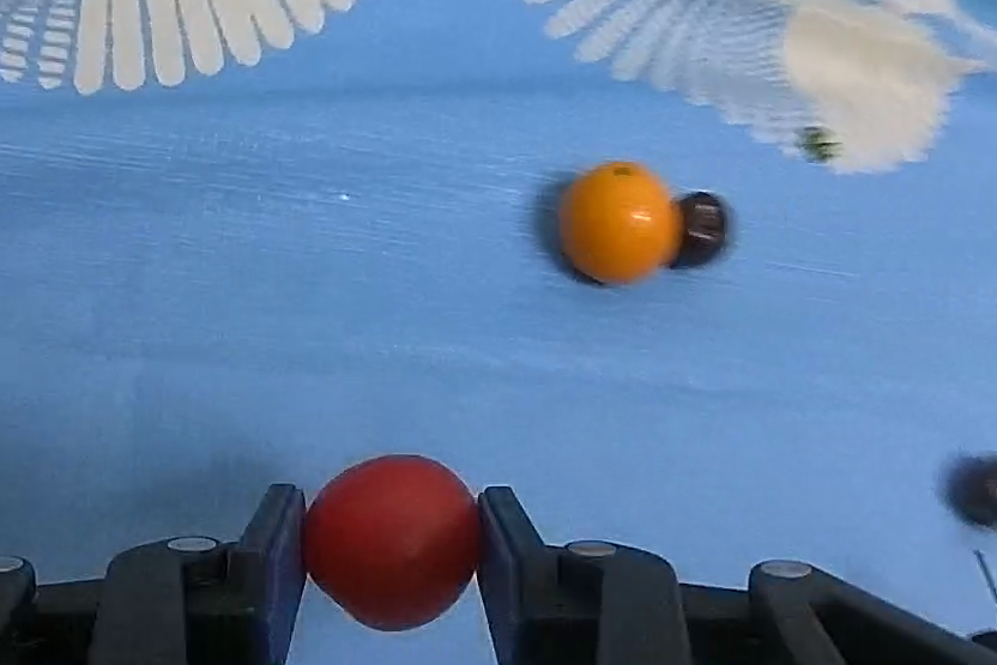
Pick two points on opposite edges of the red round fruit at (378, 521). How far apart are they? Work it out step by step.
Physical size ≈ 2.8 cm
Endpoints: (335, 478), (456, 600)
Size in pixels = √((456 − 335)² + (600 − 478)²) = 172 px
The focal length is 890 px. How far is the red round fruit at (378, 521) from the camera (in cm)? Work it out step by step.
Distance from the camera = focal length × physical size / size in pixels = 890 × 2.8 / 172 = 14.5 cm
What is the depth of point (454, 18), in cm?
33.6
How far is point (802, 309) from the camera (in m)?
0.30
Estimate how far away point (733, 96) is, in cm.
35.0
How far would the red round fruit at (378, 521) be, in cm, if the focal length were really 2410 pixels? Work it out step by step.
Distance from the camera = focal length × physical size / size in pixels = 2410 × 2.8 / 172 = 39.2 cm
